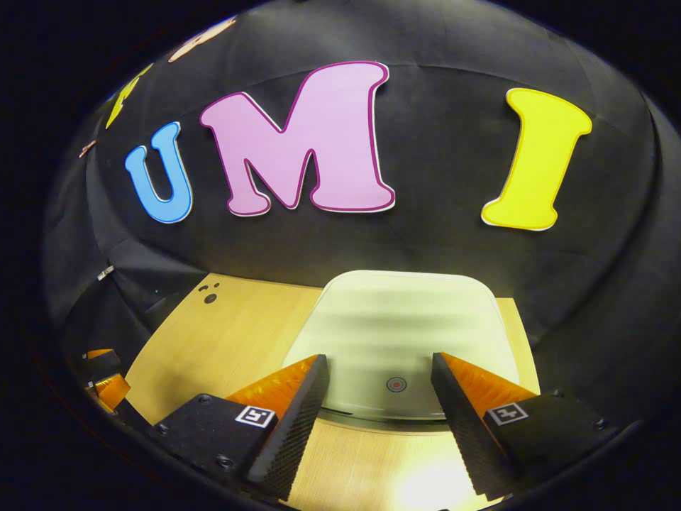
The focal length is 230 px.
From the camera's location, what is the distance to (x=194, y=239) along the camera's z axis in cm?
59.5

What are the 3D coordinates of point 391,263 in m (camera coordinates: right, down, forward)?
(0.110, 0.020, 0.481)

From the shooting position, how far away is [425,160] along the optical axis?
0.295 meters

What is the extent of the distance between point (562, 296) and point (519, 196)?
412 mm

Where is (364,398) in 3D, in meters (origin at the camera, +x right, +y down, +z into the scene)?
(0.013, 0.122, 0.141)

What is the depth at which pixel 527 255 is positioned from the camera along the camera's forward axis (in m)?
0.357

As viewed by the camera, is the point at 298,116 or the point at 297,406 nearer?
the point at 297,406

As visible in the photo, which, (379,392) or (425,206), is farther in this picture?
(425,206)

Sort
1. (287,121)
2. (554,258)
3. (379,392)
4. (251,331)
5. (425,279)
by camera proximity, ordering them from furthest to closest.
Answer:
(251,331)
(554,258)
(287,121)
(425,279)
(379,392)

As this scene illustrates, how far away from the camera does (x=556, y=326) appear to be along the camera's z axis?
0.443 metres

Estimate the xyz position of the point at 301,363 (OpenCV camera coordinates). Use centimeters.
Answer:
(-2.8, 7.8, 13.2)

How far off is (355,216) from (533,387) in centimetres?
55.8

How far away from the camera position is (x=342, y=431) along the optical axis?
293 millimetres

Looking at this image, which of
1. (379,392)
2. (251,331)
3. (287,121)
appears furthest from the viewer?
(251,331)

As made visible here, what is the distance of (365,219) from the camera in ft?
1.334

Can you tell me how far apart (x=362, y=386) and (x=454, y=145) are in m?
0.348

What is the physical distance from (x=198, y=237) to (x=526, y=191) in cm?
79.1

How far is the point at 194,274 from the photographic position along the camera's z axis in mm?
817

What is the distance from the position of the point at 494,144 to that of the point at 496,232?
0.188 meters

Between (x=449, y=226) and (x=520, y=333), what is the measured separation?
0.379 m

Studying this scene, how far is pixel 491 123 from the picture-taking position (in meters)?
0.214

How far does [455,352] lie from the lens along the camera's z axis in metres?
0.161

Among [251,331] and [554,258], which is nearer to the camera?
[554,258]
